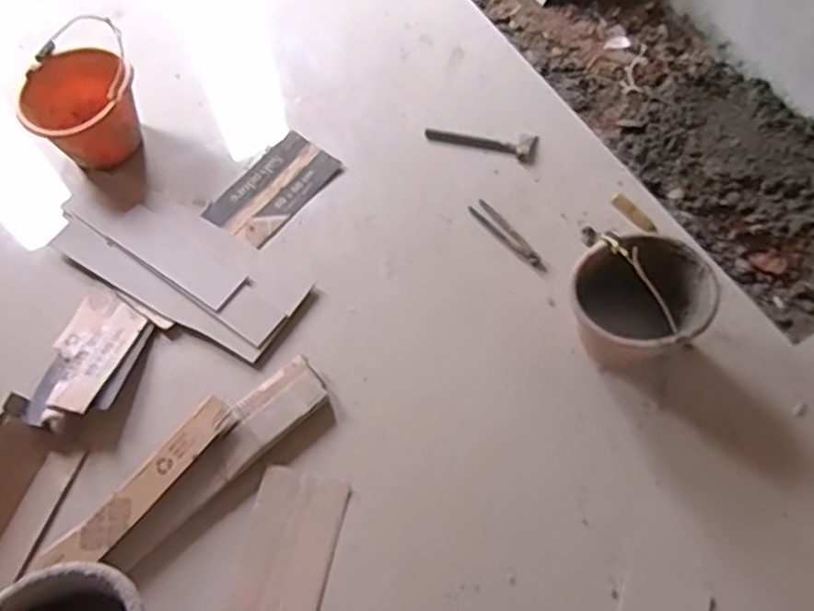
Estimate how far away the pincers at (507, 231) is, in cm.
160.1
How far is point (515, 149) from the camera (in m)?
1.725
